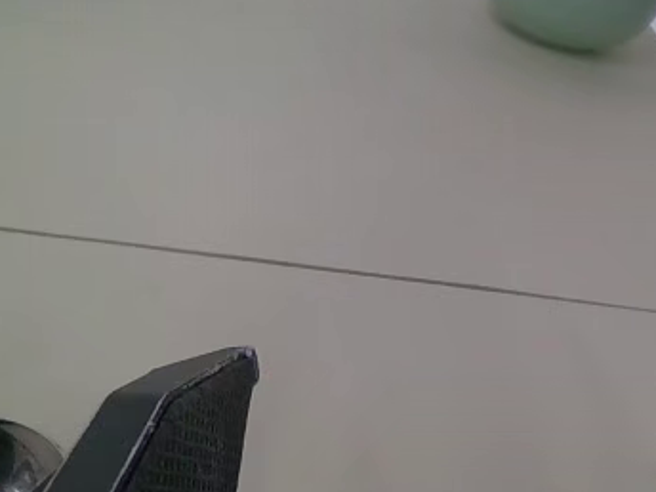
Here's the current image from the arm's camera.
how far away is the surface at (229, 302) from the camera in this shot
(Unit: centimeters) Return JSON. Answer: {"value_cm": 24.5}
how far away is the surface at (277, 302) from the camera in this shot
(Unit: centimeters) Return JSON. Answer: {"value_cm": 24.9}
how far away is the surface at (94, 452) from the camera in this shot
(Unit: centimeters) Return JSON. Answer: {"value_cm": 7.0}
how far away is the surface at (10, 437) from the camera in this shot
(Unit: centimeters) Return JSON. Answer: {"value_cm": 17.2}
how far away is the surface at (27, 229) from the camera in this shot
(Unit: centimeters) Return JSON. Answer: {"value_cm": 26.0}
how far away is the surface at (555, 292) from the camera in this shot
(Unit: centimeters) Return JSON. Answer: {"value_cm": 28.3}
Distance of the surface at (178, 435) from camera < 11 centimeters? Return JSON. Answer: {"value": true}
